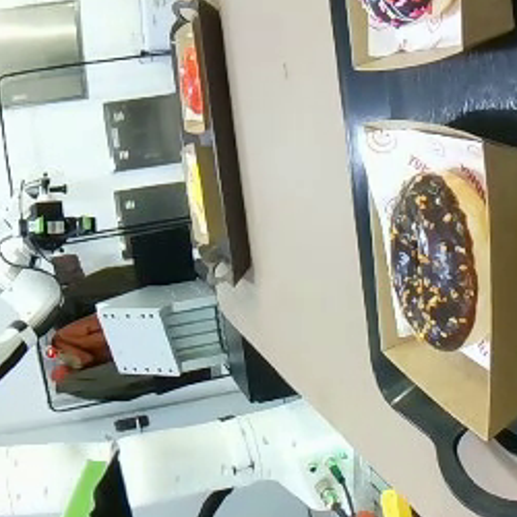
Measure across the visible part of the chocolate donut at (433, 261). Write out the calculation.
Physical size ≈ 9.2 cm
Edges: (433, 172), (433, 346)
Size in pixels = 346 - 172 = 174 px
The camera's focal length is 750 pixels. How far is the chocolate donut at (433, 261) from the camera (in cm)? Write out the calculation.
Distance = focal length · physical size / size in pixels = 750 · 9.2 / 174 = 39.7 cm
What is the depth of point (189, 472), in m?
1.095
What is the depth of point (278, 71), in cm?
71.2
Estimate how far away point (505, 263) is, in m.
0.331
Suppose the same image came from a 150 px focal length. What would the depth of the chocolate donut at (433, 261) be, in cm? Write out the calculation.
Distance = focal length · physical size / size in pixels = 150 · 9.2 / 174 = 7.9 cm
